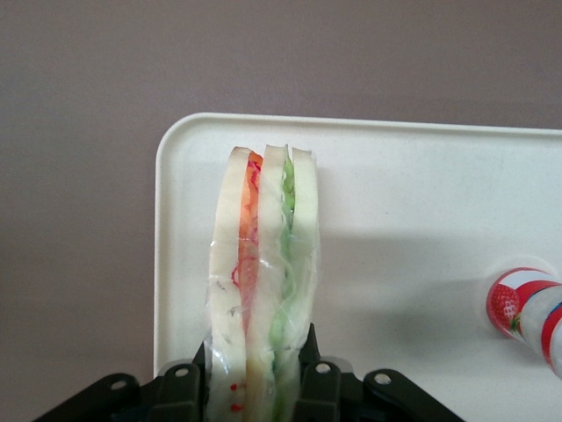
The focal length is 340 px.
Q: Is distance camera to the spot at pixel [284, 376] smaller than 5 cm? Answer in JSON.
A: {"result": false}
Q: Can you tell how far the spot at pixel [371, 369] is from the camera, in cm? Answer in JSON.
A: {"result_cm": 24.2}
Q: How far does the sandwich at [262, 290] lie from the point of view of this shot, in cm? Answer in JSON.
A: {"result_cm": 14.2}
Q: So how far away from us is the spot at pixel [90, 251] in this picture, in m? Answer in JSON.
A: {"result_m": 0.245}
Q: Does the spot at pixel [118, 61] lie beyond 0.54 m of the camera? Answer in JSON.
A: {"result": false}
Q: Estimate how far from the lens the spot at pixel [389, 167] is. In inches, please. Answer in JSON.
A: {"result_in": 9.0}
